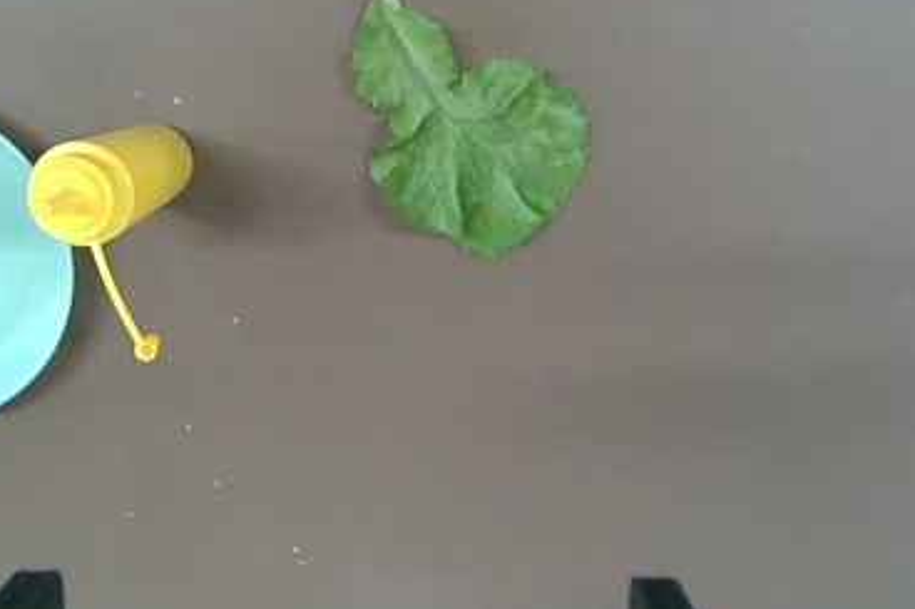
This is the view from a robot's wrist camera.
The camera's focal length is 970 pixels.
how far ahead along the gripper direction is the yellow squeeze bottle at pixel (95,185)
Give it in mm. Still 267 millimetres.
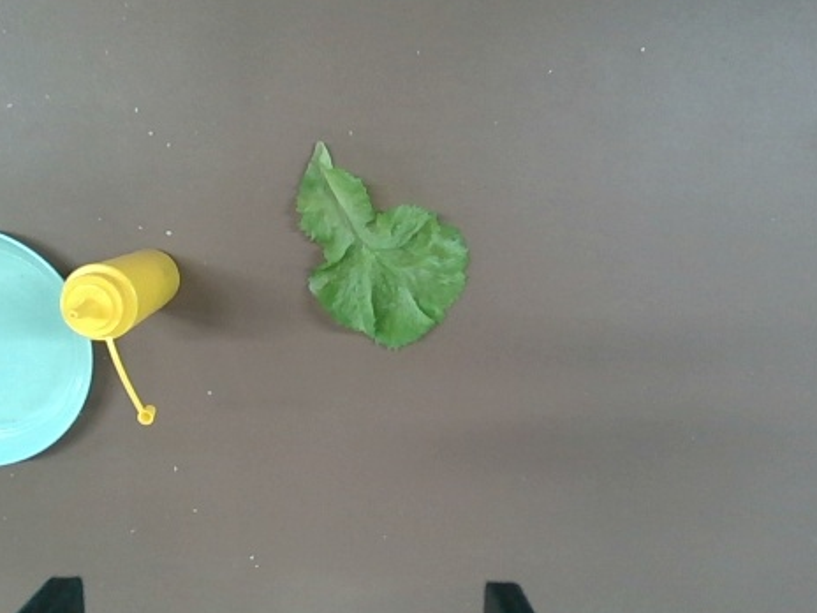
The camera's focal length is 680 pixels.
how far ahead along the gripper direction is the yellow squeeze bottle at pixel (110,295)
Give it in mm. Still 252 millimetres.
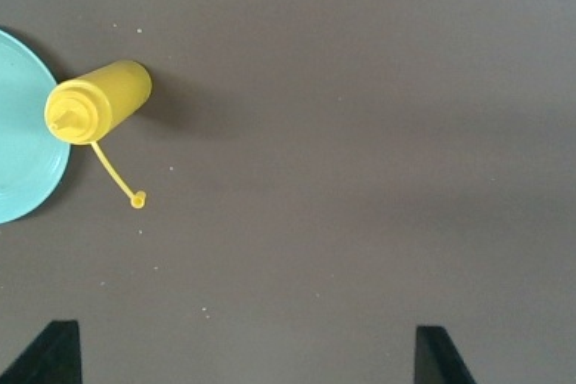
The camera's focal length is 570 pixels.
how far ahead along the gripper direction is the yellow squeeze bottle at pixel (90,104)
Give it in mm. Still 240 millimetres.
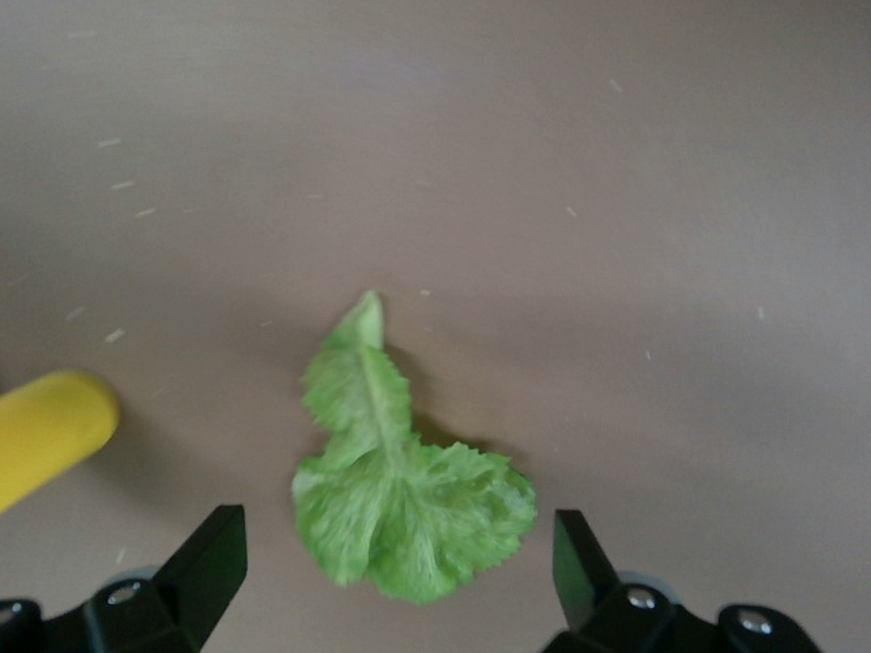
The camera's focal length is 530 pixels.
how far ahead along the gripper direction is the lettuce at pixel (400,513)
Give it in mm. Still 110 millimetres.
